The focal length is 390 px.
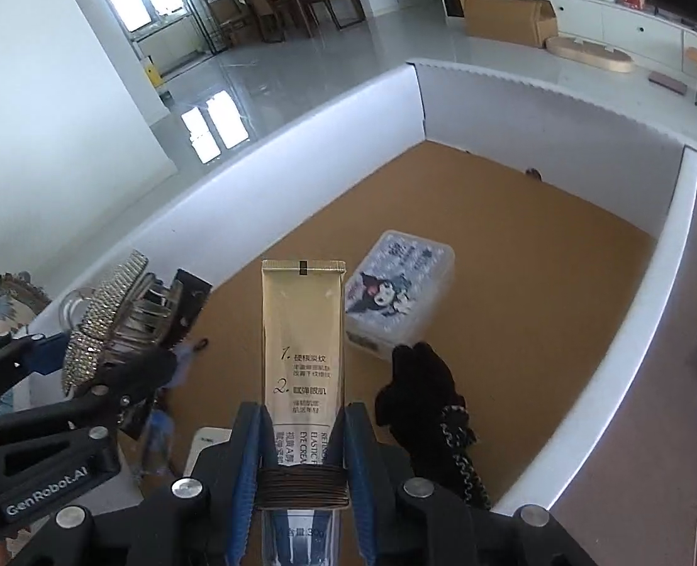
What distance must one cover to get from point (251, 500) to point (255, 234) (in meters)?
0.271

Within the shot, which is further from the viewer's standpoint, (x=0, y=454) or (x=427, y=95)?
(x=427, y=95)

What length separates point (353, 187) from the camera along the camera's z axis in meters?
0.374

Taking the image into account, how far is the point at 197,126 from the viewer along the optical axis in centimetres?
247.5

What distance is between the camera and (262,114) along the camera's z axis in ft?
7.415

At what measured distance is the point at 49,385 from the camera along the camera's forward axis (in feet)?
0.649

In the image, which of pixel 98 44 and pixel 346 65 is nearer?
pixel 98 44

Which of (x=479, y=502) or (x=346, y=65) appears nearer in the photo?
(x=479, y=502)

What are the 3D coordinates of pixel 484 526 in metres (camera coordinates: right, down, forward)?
(0.032, 0.052, 0.069)

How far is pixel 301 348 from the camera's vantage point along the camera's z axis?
119 millimetres

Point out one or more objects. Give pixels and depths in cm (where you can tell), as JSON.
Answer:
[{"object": "cartoon lid", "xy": [397, 293]}, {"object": "brown box floor", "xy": [513, 261], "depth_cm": 27.0}, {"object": "braided cord", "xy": [457, 430]}]

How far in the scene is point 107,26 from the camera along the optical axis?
2.553 metres

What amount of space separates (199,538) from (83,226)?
2240 millimetres

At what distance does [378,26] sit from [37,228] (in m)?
3.321

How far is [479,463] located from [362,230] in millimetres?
207

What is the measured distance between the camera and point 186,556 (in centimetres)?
5.5

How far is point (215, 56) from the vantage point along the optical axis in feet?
13.669

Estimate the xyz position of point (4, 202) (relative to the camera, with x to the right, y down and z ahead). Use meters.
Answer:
(-1.706, -0.461, 1.359)
